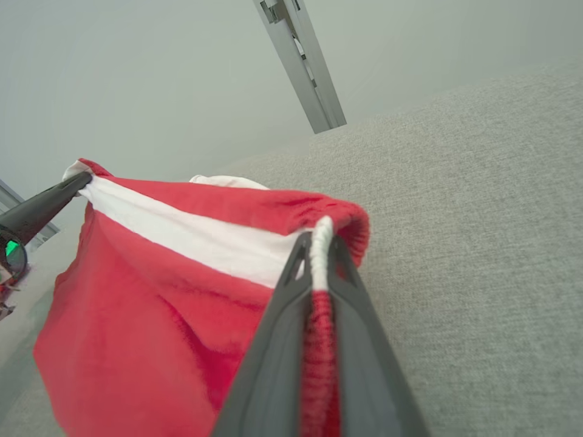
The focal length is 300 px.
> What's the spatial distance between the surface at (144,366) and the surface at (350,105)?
22.1 inches
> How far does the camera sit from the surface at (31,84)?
27.2 inches
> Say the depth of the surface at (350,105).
23.3 inches
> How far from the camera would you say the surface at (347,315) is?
2.8 inches
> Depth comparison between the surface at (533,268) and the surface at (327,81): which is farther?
The surface at (327,81)
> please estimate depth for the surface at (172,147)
29.1 inches
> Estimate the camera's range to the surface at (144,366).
6.4 inches
